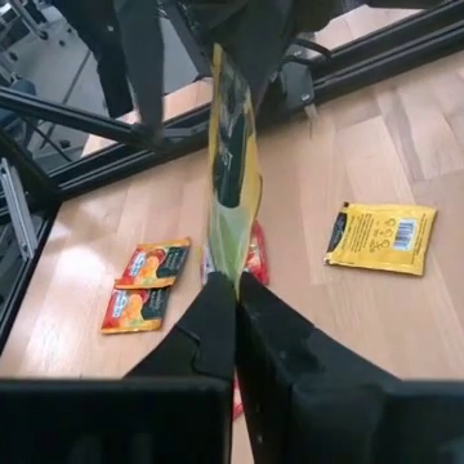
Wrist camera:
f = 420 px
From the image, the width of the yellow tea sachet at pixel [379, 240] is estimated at 7.4 cm.
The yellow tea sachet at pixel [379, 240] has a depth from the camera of 33.5 cm.
